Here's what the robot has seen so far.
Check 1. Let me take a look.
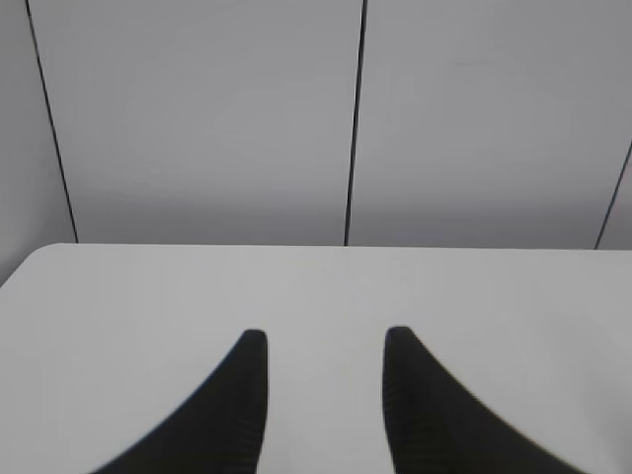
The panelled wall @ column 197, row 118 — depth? approx. 49.5 cm
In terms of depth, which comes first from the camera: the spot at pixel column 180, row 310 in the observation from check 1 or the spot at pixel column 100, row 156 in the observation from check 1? the spot at pixel column 180, row 310 in the observation from check 1
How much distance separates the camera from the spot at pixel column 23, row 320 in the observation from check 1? approx. 40.4 cm
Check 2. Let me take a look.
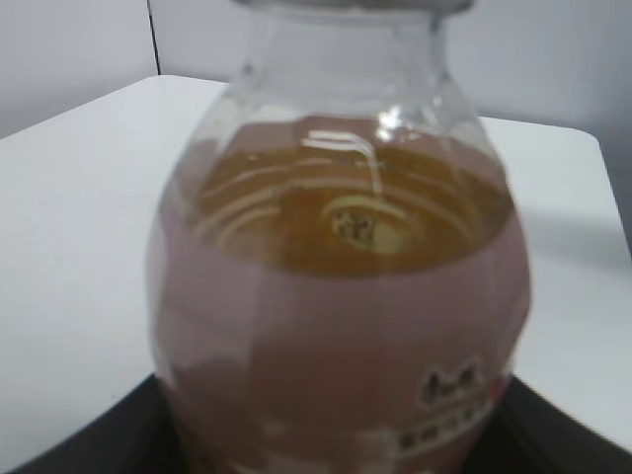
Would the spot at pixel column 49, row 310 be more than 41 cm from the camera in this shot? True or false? false
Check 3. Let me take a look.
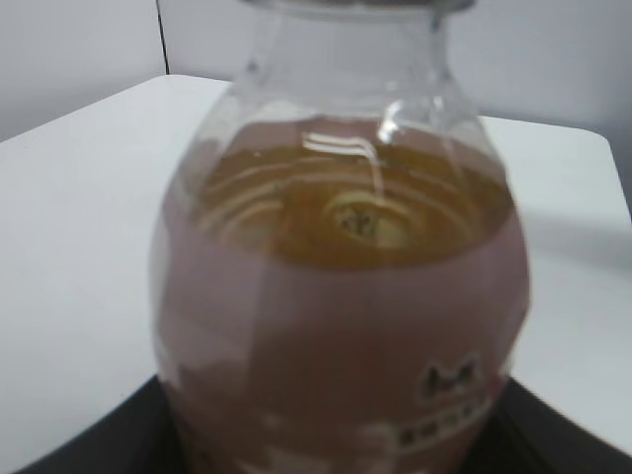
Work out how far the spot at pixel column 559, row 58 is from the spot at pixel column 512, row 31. approx. 4.9 cm
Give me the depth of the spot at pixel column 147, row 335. approx. 24.0 cm
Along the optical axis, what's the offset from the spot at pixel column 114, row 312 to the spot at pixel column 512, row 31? approx. 19.1 cm
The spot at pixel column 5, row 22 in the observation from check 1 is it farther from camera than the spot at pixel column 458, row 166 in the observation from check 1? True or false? false
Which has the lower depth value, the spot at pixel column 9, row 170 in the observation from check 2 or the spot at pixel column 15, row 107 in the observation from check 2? the spot at pixel column 9, row 170 in the observation from check 2
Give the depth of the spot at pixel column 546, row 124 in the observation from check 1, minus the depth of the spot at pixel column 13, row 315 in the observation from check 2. 27.4 cm
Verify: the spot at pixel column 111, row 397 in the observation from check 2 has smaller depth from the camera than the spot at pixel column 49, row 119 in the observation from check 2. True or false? true
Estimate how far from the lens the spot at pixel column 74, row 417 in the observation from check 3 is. approx. 20.2 cm
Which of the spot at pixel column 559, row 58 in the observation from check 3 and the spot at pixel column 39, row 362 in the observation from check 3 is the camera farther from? the spot at pixel column 559, row 58 in the observation from check 3
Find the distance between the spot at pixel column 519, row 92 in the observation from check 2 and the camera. approx. 46.8 cm
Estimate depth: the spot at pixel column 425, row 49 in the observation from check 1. approx. 47.2 cm
